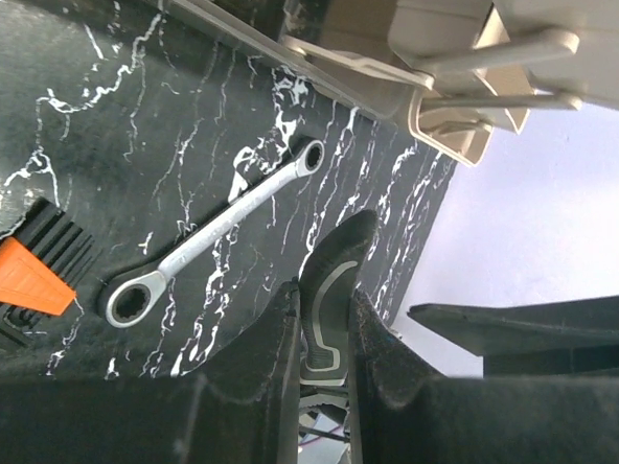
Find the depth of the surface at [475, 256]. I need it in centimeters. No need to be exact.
82 centimeters
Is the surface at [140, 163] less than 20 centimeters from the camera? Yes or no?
no
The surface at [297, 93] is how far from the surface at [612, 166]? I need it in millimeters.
620 millimeters
